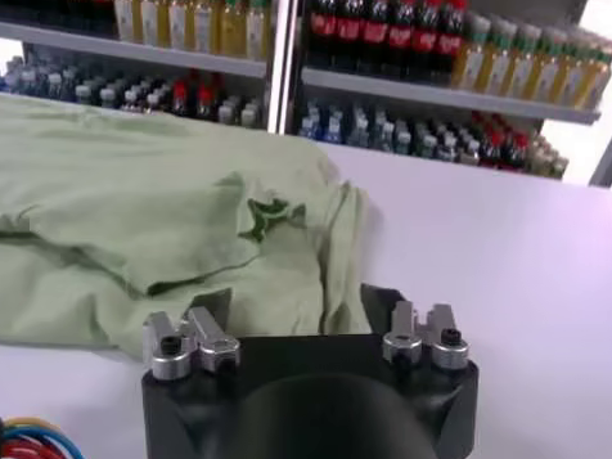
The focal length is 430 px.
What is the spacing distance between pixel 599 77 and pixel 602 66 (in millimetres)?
31

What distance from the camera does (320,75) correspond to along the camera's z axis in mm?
1184

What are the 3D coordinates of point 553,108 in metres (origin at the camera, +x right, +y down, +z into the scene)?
(0.717, -0.350, 1.221)

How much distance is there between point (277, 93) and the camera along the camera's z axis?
3.779 feet

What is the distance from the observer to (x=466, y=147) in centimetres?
131.3

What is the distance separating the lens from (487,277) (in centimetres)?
30.7

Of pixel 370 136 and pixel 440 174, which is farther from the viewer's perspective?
pixel 370 136

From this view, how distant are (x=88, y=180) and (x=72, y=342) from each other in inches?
6.67

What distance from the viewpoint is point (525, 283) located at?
0.305 metres

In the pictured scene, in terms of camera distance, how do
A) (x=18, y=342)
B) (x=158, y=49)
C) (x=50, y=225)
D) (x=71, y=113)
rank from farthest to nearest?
(x=158, y=49), (x=71, y=113), (x=50, y=225), (x=18, y=342)

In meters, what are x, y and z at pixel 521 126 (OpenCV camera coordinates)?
(0.757, -0.361, 1.484)

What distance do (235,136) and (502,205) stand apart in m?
0.284

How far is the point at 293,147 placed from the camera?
17.89 inches

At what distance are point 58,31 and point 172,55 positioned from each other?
313 mm

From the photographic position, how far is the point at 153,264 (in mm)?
260

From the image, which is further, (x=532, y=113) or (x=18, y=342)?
(x=532, y=113)

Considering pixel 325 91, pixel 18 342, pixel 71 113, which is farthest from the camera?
pixel 325 91

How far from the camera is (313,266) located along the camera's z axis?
281 mm

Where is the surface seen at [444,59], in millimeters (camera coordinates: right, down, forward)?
(394, -483, 1211)

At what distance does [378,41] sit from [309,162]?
913 millimetres

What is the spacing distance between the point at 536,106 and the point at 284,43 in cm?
74.0

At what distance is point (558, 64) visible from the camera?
1185mm

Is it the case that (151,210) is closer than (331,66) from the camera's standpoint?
Yes
